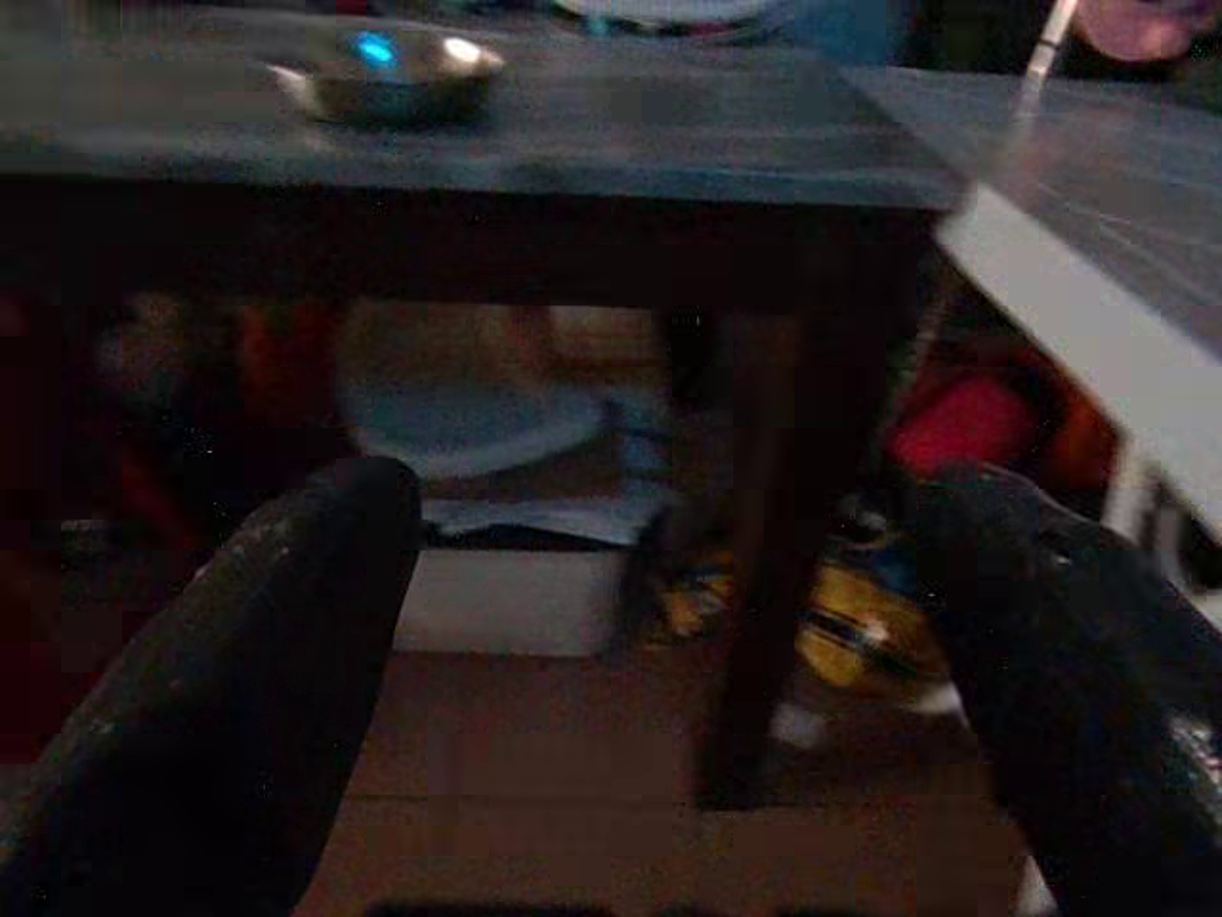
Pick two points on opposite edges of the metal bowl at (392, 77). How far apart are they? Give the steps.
Real size ≈ 11.9 cm
Opposite edges: (275, 77), (493, 77)
Size in the image = 493 − 275 = 218 px
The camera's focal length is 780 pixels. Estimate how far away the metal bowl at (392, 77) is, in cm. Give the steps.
Distance from the camera = focal length × real size ÷ size in the image = 780 × 11.9 ÷ 218 = 42.6 cm
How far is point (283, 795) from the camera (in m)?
0.07
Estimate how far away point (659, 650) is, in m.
0.97
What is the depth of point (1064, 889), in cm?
7.0
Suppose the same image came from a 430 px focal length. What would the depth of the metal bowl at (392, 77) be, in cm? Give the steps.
Distance from the camera = focal length × real size ÷ size in the image = 430 × 11.9 ÷ 218 = 23.5 cm
